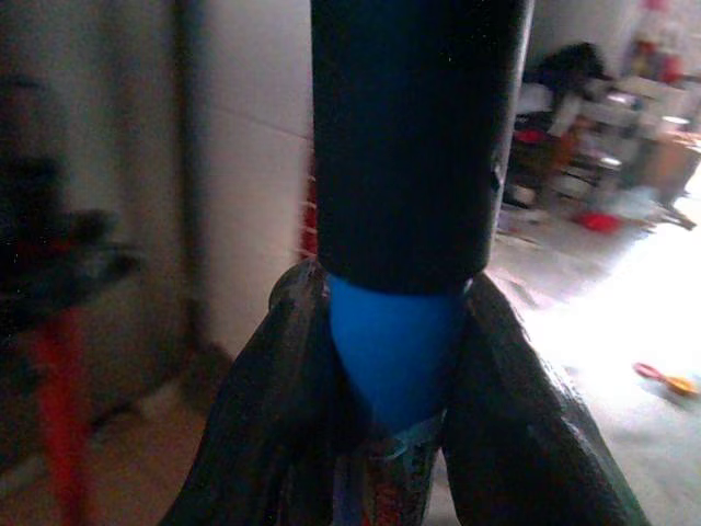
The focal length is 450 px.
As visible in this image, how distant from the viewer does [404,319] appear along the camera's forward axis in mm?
61

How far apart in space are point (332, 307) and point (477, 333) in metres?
0.022

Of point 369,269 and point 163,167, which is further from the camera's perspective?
point 163,167

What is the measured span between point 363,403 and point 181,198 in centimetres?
95.4

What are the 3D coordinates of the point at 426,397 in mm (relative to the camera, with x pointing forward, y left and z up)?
(69, -12, -22)

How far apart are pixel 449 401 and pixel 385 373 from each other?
14mm

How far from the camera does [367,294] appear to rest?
61 millimetres

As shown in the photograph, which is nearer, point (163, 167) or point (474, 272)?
point (474, 272)

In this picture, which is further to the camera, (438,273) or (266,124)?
(266,124)

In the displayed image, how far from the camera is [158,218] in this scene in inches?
35.83

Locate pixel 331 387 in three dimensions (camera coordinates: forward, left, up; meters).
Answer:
(0.063, 0.003, -0.018)

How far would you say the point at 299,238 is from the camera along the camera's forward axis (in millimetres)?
937

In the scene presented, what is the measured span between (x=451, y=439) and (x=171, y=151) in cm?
94.0

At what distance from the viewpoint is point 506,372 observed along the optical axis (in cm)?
6.2

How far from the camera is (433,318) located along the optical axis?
0.203 feet

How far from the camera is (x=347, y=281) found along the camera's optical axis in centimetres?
6.2

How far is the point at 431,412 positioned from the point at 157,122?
36.55 inches

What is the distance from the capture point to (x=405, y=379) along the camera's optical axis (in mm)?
66

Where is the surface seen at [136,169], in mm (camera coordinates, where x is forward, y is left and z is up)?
(857, 411, 170)

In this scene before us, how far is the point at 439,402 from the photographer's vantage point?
71 millimetres

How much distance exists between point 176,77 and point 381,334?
3.129 feet
